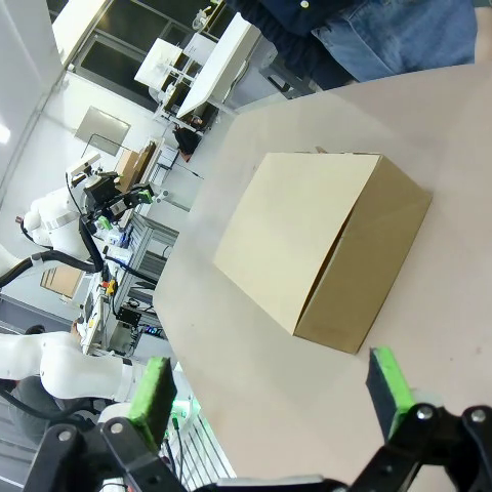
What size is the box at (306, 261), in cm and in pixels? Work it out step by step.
Actual size: about 18.1 cm
Opposite edges: (277, 321), (360, 154)
Apparent size = sqrt((360 - 277)^2 + (321 - 154)^2) = 186 px
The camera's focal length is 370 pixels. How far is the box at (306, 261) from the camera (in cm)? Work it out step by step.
Depth = focal length * actual size / apparent size = 370 * 18.1 / 186 = 36.0 cm
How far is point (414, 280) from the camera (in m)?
0.336
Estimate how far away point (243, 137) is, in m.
0.896
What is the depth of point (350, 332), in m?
0.356
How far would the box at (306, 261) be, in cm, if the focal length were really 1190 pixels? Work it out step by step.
Depth = focal length * actual size / apparent size = 1190 * 18.1 / 186 = 115.8 cm
